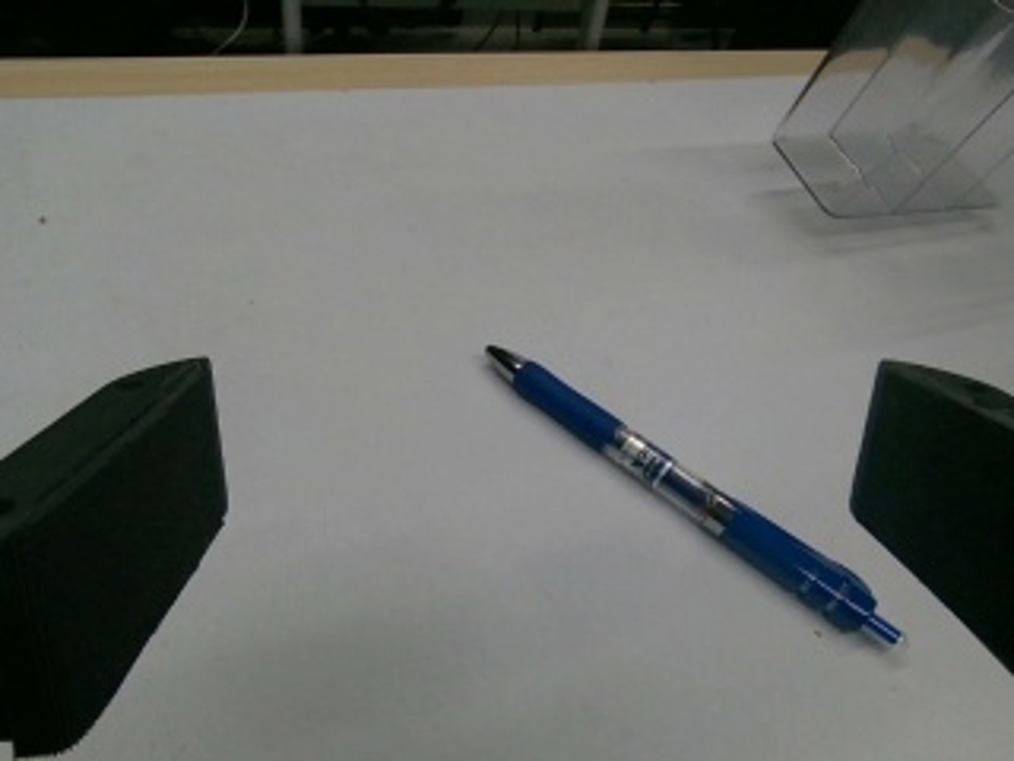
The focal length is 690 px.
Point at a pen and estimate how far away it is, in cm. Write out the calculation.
Position in the image: (809, 575)
Edges: (494, 345), (899, 639)
Span in pixels = √((899 - 494)² + (639 - 345)²) = 500 px
Real span ≈ 15.0 cm
Distance = focal length · real span / span in pixels = 690 · 15.0 / 500 = 20.7 cm
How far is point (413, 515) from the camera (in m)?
0.20
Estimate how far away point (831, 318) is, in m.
0.29
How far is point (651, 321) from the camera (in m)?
0.28
